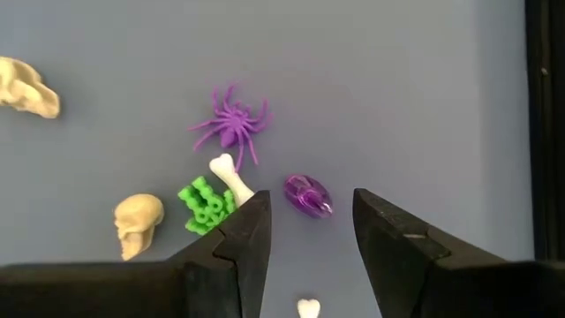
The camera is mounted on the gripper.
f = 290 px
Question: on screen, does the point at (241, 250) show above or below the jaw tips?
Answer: below

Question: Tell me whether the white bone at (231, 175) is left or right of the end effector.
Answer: left

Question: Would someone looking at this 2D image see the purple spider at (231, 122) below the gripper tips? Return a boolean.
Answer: false

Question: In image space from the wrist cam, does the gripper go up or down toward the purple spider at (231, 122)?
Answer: up

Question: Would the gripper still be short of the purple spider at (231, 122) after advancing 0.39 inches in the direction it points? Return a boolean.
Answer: true

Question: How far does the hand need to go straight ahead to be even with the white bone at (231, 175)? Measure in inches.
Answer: about 0.5 inches

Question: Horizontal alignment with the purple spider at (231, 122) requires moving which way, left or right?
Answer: left

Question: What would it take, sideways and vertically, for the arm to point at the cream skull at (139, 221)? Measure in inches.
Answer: left: 2.5 inches, then down: 0.1 inches

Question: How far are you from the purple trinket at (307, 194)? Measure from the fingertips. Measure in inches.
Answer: about 0.7 inches

